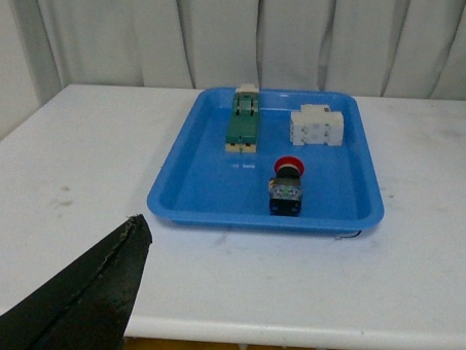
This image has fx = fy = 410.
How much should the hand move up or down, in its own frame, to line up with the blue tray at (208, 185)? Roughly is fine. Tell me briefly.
Move the gripper 25 cm down.
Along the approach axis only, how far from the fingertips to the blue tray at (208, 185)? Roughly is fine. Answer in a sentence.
The axial distance from the jaws to the blue tray at (208, 185) is 35 cm.
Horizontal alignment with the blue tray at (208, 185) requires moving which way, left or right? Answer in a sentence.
Aligning the TCP with the blue tray at (208, 185) requires a shift to the left.
